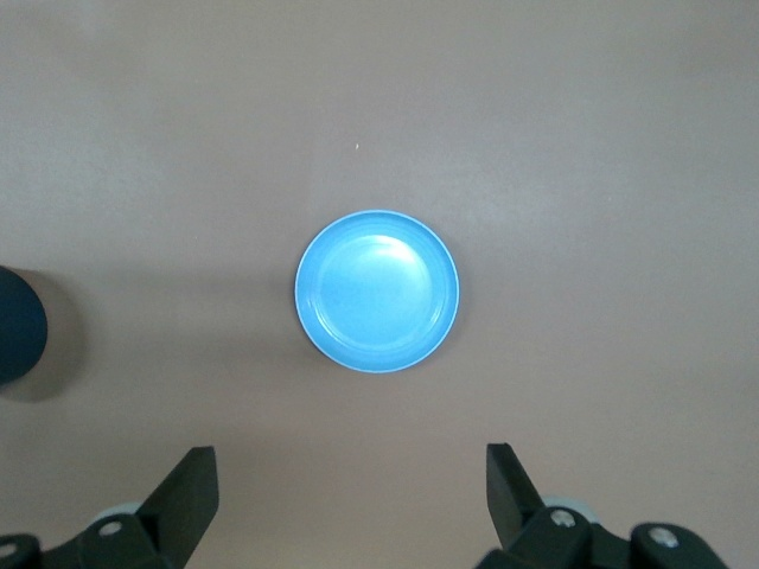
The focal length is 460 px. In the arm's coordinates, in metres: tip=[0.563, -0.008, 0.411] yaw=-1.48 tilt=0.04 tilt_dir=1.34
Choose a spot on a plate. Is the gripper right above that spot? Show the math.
Plate: pixel (377, 279)
Going straight down, the gripper lands at: (382, 300)
Gap right in the picture ≈ -0.006 m
Gap up in the picture ≈ 0.027 m
Picture right, in the arm's axes = (cos(yaw), sin(yaw)) = (cos(-1.48), sin(-1.48)) = (0.091, -0.996)
Picture up, in the arm's axes = (-sin(yaw), cos(yaw)) = (0.996, 0.091)
Move = gap right × picture right + gap up × picture up = -0.006 × (0.091, -0.996) + 0.027 × (0.996, 0.091) = (0.026, 0.008) m
Goal = tip + move = (0.563, -0.008) + (0.026, 0.008) = (0.589, 0.000) m
Length of the move = √(0.026² + 0.008²) = 0.027 m
Lined up (within 0.02 m)? 0.027 ≥ 0.02, so no
